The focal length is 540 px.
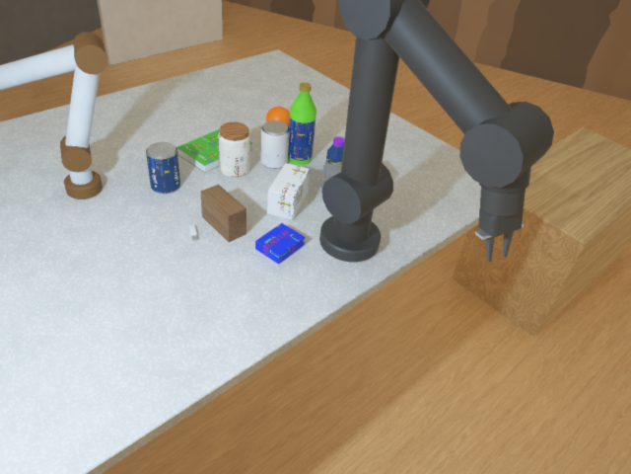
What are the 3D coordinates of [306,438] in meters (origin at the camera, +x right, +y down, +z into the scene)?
(-0.029, 0.628, 1.679)

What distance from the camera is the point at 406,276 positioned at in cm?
226.6

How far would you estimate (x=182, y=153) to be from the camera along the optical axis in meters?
1.467

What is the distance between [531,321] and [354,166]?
129.4 centimetres

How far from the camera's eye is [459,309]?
2148mm

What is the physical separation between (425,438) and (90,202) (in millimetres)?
1220

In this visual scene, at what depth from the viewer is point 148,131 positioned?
156.1cm

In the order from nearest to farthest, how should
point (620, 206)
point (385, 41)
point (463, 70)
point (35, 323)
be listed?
point (463, 70)
point (385, 41)
point (35, 323)
point (620, 206)

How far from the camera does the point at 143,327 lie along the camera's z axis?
1034mm

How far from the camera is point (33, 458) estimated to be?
828mm

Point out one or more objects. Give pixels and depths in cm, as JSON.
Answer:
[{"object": "bottle", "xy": [302, 126], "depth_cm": 141.9}, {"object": "jar", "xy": [235, 149], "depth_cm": 136.6}, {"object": "box", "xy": [288, 191], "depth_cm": 128.3}, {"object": "can", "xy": [163, 167], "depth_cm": 129.3}]

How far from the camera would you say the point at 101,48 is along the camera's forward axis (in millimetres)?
1104

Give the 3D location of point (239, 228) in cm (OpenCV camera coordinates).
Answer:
(-17.4, -1.9, 123.2)

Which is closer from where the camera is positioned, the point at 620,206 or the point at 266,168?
the point at 266,168

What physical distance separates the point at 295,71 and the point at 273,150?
638mm

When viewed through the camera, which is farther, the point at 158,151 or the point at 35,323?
the point at 158,151

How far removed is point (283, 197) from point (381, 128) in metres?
0.336

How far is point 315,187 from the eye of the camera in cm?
142.7
